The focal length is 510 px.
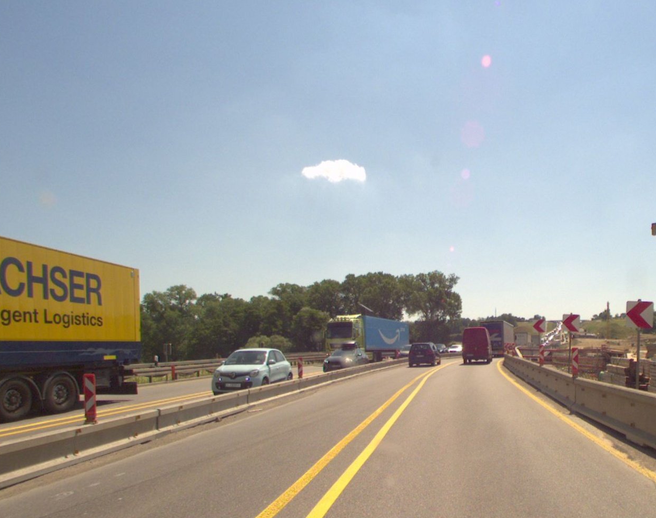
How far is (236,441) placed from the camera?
8587 mm

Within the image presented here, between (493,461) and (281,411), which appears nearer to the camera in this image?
(493,461)

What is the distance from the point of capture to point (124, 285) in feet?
54.5

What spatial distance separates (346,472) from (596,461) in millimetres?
3420

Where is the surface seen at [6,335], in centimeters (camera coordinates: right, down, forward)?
(-665, 174, 1244)

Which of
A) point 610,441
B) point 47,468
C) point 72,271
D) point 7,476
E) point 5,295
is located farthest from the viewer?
point 72,271

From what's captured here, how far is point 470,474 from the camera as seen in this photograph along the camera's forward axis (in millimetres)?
5733

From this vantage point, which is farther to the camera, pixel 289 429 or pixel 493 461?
pixel 289 429

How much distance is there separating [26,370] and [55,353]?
3.39 feet

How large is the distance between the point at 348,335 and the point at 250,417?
31615 millimetres

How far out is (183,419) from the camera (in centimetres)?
1009

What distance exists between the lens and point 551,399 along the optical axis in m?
13.0

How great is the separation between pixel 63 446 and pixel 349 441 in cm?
389

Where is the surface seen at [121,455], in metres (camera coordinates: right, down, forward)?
(-2.93, 2.87, 7.88)

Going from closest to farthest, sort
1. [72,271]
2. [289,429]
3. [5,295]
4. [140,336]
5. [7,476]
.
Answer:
[7,476], [289,429], [5,295], [72,271], [140,336]

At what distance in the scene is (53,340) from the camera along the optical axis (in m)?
13.5

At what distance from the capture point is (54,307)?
1386cm

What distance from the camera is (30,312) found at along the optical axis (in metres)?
13.1

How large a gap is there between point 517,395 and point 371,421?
6.42 metres

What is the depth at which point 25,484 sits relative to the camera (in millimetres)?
6392

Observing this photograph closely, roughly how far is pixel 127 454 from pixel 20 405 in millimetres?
6046

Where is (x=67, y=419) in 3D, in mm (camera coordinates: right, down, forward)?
(-5831, 3744, 12810)

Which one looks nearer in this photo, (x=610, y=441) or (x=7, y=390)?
(x=610, y=441)
